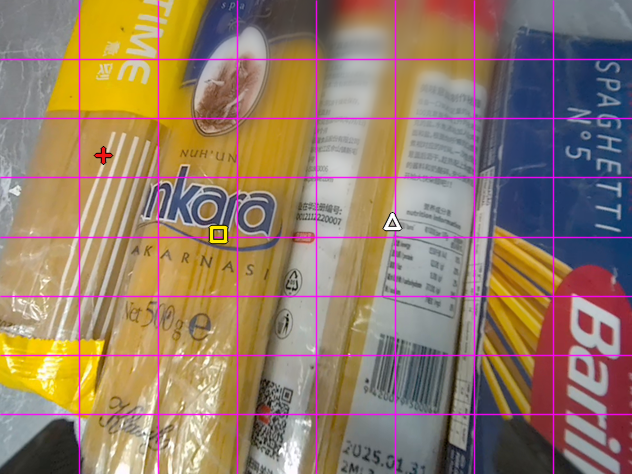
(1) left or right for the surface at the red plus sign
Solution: left
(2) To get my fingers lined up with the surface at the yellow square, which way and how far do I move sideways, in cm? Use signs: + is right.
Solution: -2.8
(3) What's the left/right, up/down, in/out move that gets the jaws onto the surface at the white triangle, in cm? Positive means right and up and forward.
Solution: (+4.1, +0.2, +8.6)
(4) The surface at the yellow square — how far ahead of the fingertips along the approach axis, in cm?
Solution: 8.8
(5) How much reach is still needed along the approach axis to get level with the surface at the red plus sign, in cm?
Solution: 12.7
